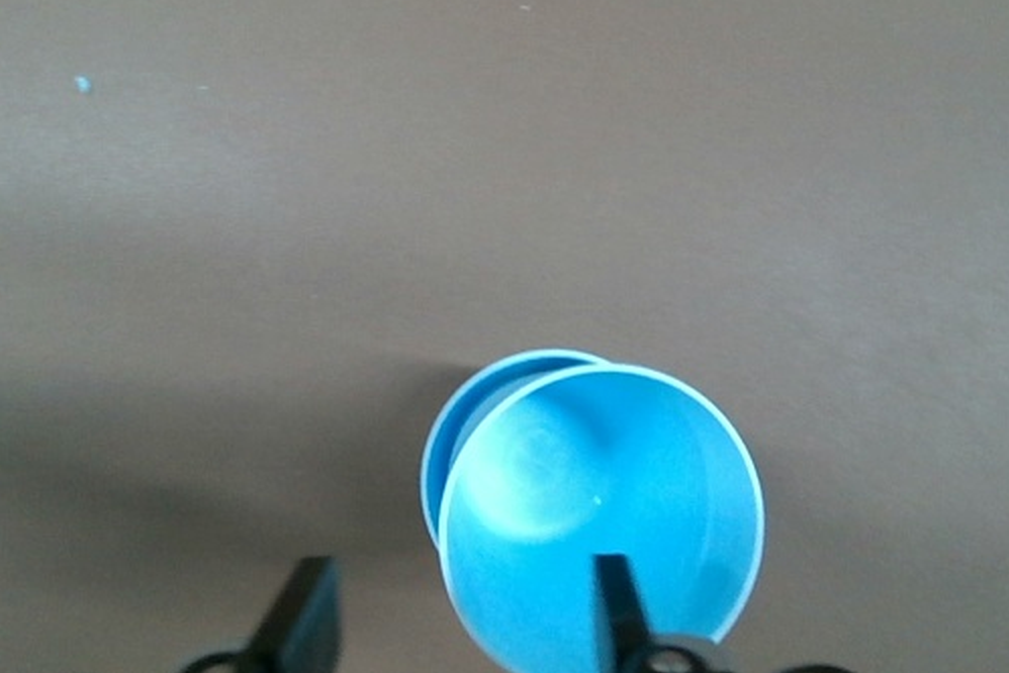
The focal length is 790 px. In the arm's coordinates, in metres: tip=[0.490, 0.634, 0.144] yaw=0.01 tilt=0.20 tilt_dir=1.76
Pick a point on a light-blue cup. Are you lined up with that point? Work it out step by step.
Light-blue cup: at (567, 455)
Spot straight below the gripper: (495, 496)
Gap right in the image ≈ 0.025 m
Gap up in the image ≈ 0.014 m
Image right, in the arm's axes = (cos(yaw), sin(yaw)) = (cos(0.01), sin(0.01)) = (1.000, 0.010)
Image up, in the arm's axes = (-sin(yaw), cos(yaw)) = (-0.010, 1.000)
Move = gap right * image right + gap up * image up = 0.025 * (1.000, 0.010) + 0.014 * (-0.010, 1.000) = (0.025, 0.014) m
Goal = tip + move = (0.490, 0.634) + (0.025, 0.014) = (0.515, 0.648) m
Length of the move = sqrt(0.025^2 + 0.014^2) = 0.029 m
Lined up (within 0.02 m)? 0.029 >= 0.02, so no
